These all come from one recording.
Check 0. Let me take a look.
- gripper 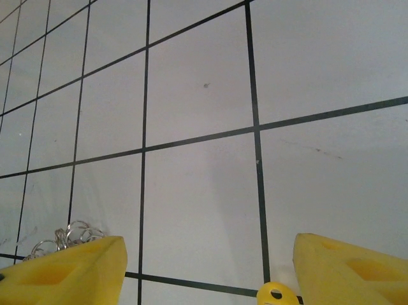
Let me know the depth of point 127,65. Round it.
0.25 m
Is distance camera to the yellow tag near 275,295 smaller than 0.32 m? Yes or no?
yes
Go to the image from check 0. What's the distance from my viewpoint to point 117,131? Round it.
0.24 m
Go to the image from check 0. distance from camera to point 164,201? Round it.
0.19 m
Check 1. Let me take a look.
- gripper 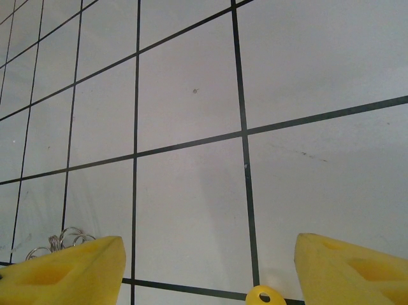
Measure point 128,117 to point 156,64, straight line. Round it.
0.05 m
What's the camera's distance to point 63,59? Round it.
0.31 m
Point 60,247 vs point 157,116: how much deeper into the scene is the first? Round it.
0.03 m
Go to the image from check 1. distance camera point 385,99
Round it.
0.13 m
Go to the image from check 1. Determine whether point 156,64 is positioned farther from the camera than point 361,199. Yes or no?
yes
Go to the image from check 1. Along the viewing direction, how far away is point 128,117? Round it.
0.23 m
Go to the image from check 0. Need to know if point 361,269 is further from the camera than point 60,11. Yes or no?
no
